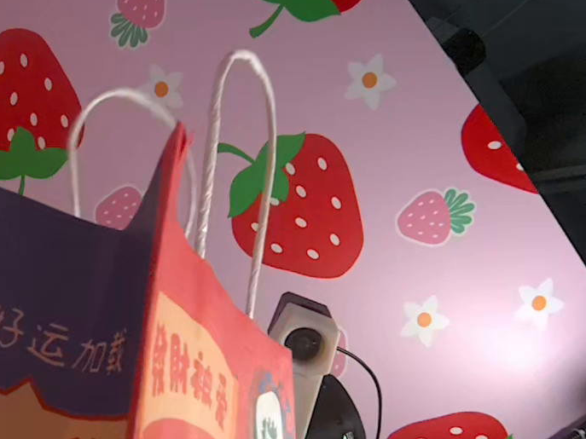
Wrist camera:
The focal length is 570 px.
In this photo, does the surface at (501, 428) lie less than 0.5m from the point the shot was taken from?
no
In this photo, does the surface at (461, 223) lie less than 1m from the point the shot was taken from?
yes
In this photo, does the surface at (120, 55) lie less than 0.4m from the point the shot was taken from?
no
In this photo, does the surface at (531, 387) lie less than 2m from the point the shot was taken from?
yes
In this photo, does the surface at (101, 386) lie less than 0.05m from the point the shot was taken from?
no
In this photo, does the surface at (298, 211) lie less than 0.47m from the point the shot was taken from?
no
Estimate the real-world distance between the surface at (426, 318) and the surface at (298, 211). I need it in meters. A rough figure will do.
Roughly 0.20m in a straight line.
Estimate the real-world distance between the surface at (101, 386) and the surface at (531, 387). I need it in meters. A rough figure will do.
Approximately 0.79m.
